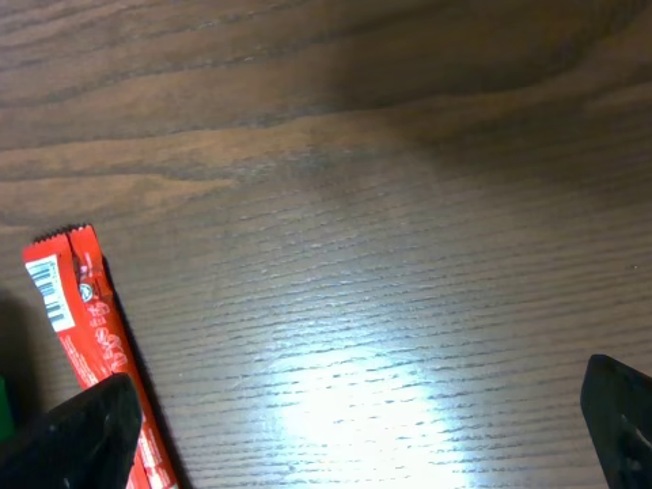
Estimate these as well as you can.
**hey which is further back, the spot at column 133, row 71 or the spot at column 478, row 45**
spot at column 133, row 71

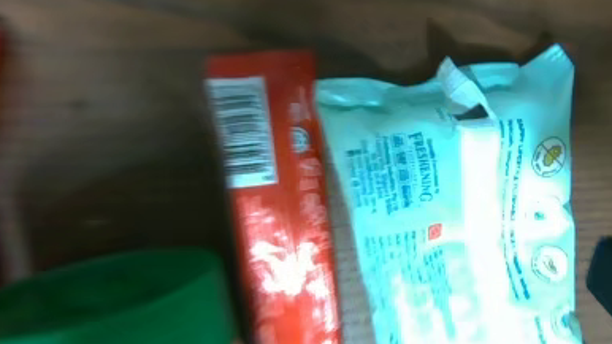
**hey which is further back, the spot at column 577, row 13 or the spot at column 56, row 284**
spot at column 577, row 13

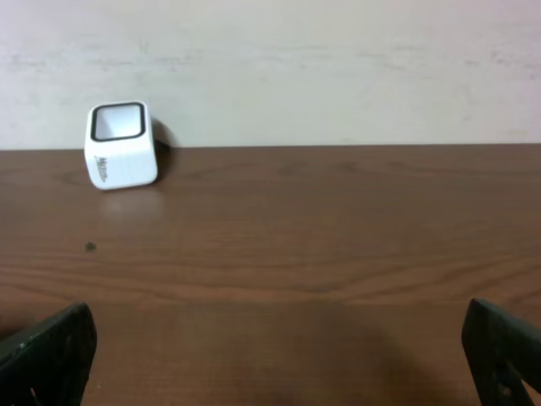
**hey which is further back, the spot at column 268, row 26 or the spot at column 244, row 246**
spot at column 268, row 26

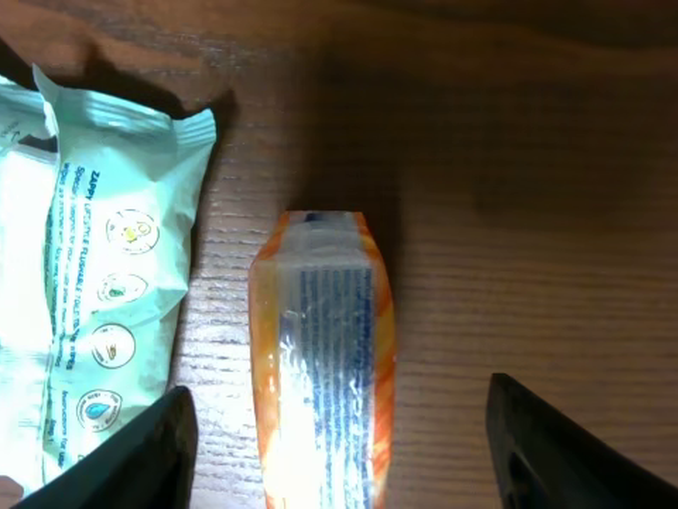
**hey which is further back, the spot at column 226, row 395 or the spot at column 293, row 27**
spot at column 226, row 395

